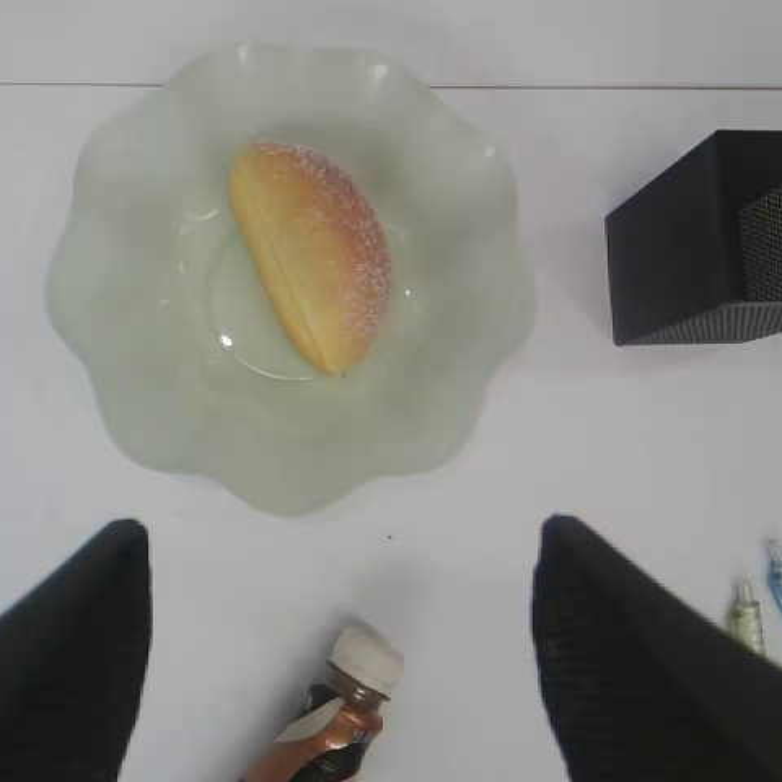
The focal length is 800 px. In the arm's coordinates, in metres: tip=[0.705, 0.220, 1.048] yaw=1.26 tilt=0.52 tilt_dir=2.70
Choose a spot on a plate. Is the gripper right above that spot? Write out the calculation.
Plate: at (131, 391)
Where the gripper would land: (292, 515)
Offset right in the image ≈ -0.074 m
Offset up in the image ≈ 0.054 m
Image right, in the arm's axes = (cos(yaw), sin(yaw)) = (cos(1.26), sin(1.26)) = (0.306, 0.952)
Image up, in the arm's axes = (-sin(yaw), cos(yaw)) = (-0.952, 0.306)
Move = offset right · image right + offset up · image up = -0.074 · (0.306, 0.952) + 0.054 · (-0.952, 0.306) = (-0.074, -0.054) m
New position = tip + move = (0.705, 0.220) + (-0.074, -0.054) = (0.631, 0.166) m
Distance to move = √((-0.074)² + (-0.054)²) = 0.092 m
Lined up (within 0.02 m)? 0.092 ≥ 0.02, so no
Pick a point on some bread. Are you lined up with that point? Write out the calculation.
Bread: at (310, 253)
Where the gripper would land: (292, 515)
Offset right in the image ≈ 0.005 m
Offset up in the image ≈ 0.115 m
Image right, in the arm's axes = (cos(yaw), sin(yaw)) = (cos(1.26), sin(1.26)) = (0.306, 0.952)
Image up, in the arm's axes = (-sin(yaw), cos(yaw)) = (-0.952, 0.306)
Move = offset right · image right + offset up · image up = 0.005 · (0.306, 0.952) + 0.115 · (-0.952, 0.306) = (-0.108, 0.040) m
New position = tip + move = (0.705, 0.220) + (-0.108, 0.040) = (0.597, 0.260) m
Distance to move = √((-0.108)² + 0.040²) = 0.115 m
Lined up (within 0.02 m)? 0.115 ≥ 0.02, so no
